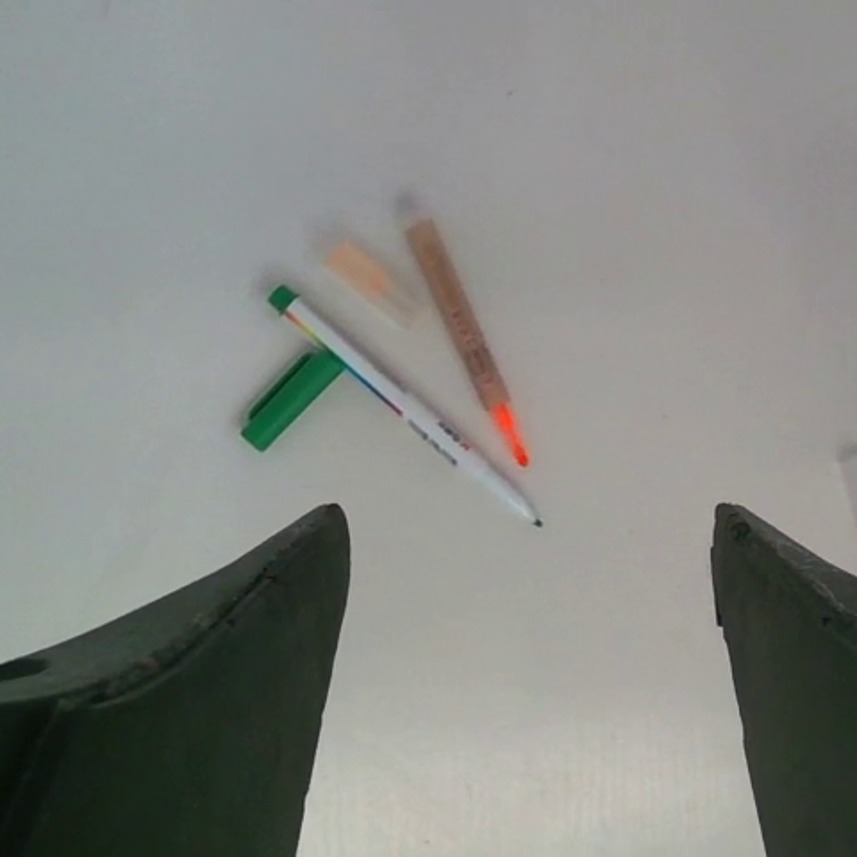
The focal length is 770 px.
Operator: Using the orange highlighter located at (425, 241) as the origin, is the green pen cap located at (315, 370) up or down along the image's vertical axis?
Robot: down
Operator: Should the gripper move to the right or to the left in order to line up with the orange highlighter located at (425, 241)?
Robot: left
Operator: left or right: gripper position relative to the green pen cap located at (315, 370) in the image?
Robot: right
